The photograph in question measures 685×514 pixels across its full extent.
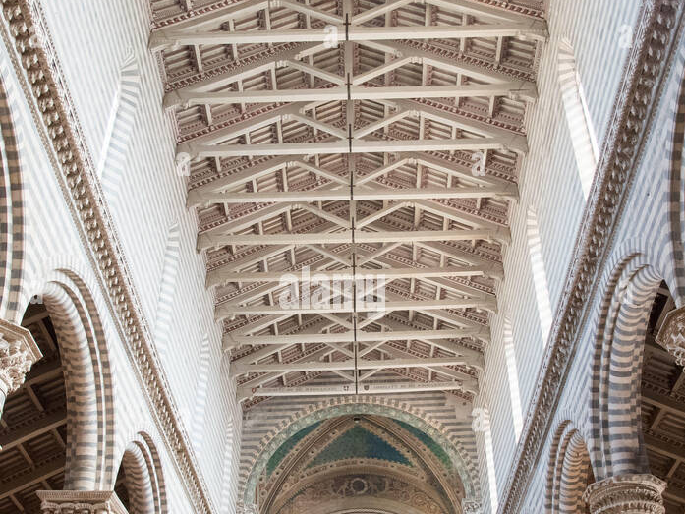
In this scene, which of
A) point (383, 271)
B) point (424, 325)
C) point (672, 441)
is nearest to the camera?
point (672, 441)

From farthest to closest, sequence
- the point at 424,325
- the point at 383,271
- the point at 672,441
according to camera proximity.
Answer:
1. the point at 424,325
2. the point at 383,271
3. the point at 672,441

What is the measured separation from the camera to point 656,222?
37.1 feet

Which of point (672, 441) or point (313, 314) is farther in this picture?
point (313, 314)

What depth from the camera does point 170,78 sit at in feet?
62.7

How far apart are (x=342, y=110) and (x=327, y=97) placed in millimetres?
2946

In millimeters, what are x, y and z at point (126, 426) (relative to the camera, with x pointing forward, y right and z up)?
(14819, -3546, -2771)

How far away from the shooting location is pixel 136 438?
1594 cm

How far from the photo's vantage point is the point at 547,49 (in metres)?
17.8

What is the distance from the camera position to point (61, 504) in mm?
12975

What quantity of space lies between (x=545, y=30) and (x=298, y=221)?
916 centimetres

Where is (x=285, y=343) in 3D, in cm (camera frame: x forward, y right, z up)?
(2557, -160, -243)

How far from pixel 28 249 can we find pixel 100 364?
11.3 ft

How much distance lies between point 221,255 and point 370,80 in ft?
21.8

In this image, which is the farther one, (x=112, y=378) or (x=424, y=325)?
(x=424, y=325)

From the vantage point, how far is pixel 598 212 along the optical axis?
44.5ft

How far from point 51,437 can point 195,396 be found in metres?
3.80

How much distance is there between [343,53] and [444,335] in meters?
8.46

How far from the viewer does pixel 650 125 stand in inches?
463

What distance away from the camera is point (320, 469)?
30.3 metres

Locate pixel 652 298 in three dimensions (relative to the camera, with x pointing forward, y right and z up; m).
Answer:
(13.14, 4.42, -0.60)

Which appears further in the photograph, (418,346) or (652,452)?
(418,346)

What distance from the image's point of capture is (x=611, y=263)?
44.5 feet
